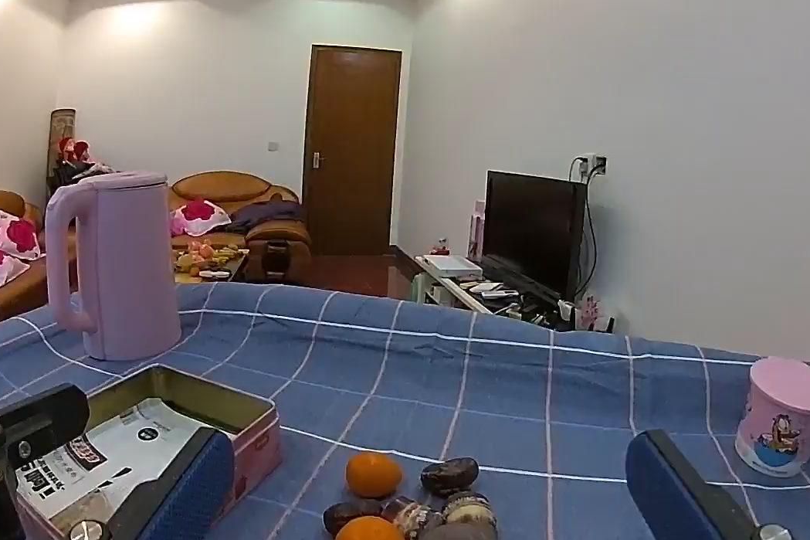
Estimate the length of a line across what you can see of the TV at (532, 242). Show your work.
Actual size ≈ 48.1 cm
Endpoints: (528, 292), (538, 176)
Apparent size = √((538 − 528)² + (292 − 176)²) = 116 px
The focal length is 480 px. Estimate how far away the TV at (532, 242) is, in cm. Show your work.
Depth = focal length × actual size / apparent size = 480 × 48.1 / 116 = 199.0 cm
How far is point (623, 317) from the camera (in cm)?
160.4
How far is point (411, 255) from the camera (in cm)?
423.1
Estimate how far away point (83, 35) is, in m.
3.146
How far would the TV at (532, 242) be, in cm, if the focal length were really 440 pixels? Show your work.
Depth = focal length × actual size / apparent size = 440 × 48.1 / 116 = 182.4 cm
